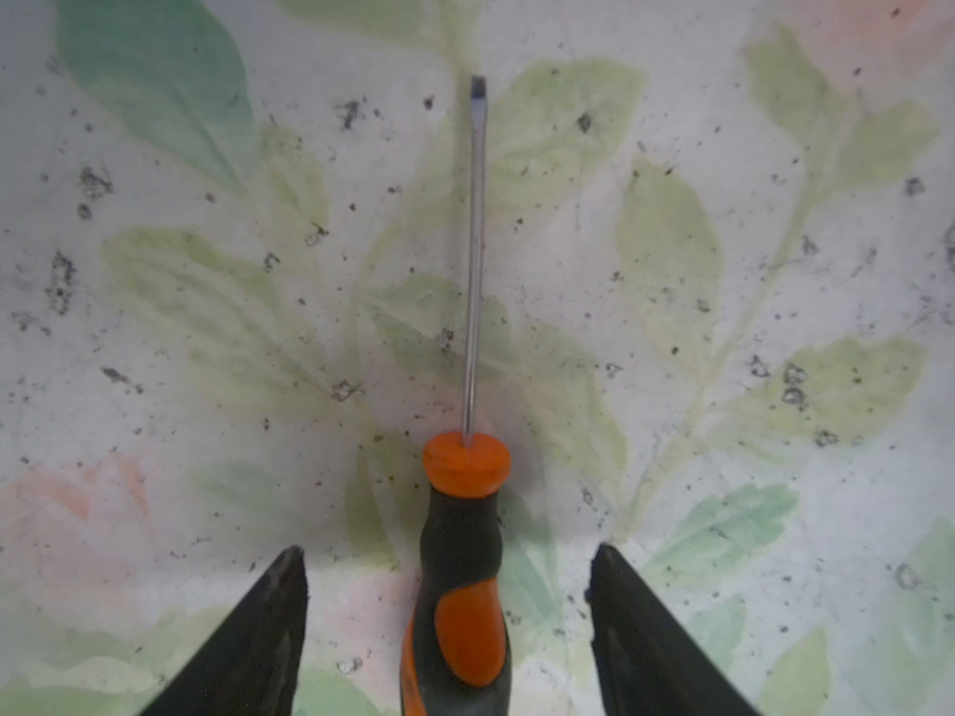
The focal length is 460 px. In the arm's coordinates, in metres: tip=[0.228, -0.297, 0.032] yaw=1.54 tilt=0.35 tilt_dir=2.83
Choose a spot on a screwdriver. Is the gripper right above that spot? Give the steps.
Screwdriver: pixel (461, 628)
Where the gripper would land: (447, 569)
Offset right in the image ≈ 0.003 m
Offset up in the image ≈ -0.012 m
Image right, in the arm's axes = (cos(yaw), sin(yaw)) = (cos(1.54), sin(1.54)) = (0.031, 1.000)
Image up, in the arm's axes = (-sin(yaw), cos(yaw)) = (-1.000, 0.031)
Move = offset right × image right + offset up × image up = 0.003 × (0.031, 1.000) + (-0.012) × (-1.000, 0.031) = (0.012, 0.003) m
Goal = tip + move = (0.228, -0.297) + (0.012, 0.003) = (0.240, -0.294) m
Length of the move = √(0.012² + 0.003²) = 0.012 m
Lined up (within 0.02 m)? 0.012 < 0.02, so yes
